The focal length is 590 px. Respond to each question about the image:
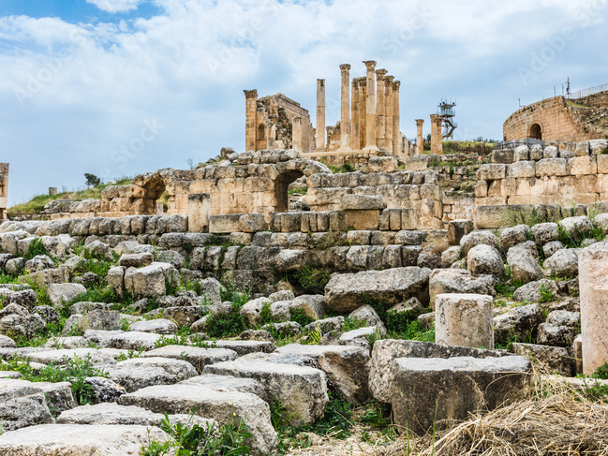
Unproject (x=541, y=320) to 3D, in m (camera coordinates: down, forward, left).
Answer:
(1.02, 6.50, -2.61)

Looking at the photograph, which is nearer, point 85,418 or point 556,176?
point 85,418

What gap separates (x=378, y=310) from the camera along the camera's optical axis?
27.3 ft

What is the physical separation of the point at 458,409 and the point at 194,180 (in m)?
12.7

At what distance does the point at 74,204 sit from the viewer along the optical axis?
20.3 m

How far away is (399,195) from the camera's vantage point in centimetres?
1339

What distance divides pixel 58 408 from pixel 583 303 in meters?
4.42

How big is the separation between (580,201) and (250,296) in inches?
314

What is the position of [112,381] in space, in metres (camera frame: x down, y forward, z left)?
(1.12, 4.38, 1.39)

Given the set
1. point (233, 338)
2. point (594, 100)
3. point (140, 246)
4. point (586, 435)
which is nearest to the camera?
point (586, 435)

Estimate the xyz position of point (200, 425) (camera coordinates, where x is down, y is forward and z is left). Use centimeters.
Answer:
(114, 347, 60)

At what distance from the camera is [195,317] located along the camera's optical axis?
28.8 ft

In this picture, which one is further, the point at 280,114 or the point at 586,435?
the point at 280,114

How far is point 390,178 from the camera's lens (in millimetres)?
14719

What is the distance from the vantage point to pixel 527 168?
13.5m

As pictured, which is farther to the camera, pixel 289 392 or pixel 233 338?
pixel 233 338

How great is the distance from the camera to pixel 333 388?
16.8 ft

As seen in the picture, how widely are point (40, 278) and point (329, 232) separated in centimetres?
494

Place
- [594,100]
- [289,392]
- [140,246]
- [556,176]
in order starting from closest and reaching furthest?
[289,392], [140,246], [556,176], [594,100]

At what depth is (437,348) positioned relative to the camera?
15.8 ft

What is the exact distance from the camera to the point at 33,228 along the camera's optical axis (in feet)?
43.2

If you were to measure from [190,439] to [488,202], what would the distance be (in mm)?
11915

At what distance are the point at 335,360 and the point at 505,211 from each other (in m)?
5.18
